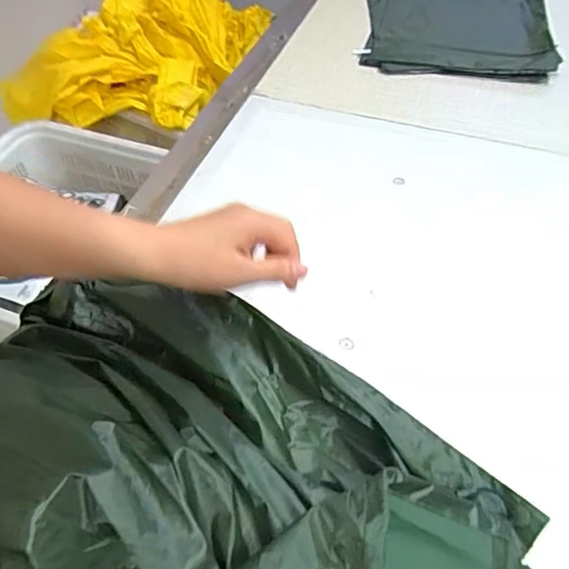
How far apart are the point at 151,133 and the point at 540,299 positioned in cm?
102.7

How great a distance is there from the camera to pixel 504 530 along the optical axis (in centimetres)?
37.0

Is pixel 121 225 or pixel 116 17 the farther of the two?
pixel 116 17

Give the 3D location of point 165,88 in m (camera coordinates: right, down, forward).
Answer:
(-0.306, -0.505, 1.362)

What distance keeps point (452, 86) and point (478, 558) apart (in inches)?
26.33

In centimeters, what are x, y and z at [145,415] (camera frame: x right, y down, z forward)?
(-10.1, 9.5, 38.3)

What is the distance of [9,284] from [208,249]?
0.986 m

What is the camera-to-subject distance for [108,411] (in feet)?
1.241

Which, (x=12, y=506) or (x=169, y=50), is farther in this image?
(x=169, y=50)

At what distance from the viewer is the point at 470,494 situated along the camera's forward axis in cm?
38.2

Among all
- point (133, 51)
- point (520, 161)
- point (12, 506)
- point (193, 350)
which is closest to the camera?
point (12, 506)

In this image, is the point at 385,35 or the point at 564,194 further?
the point at 385,35

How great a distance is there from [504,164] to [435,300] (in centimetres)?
23.5

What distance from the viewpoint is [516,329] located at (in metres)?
0.794

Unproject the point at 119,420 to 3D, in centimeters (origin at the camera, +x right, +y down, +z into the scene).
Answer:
(-11.7, 9.6, 37.4)

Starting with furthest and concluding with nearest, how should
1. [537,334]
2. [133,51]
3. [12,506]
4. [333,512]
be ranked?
[133,51], [537,334], [333,512], [12,506]

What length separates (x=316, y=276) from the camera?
33.50 inches

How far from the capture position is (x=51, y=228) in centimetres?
34.9

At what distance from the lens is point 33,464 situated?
1.096 ft

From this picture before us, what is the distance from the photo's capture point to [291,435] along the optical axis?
421 mm

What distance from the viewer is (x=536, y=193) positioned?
2.345ft

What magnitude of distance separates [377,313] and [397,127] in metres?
0.310

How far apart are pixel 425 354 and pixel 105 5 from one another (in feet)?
4.073
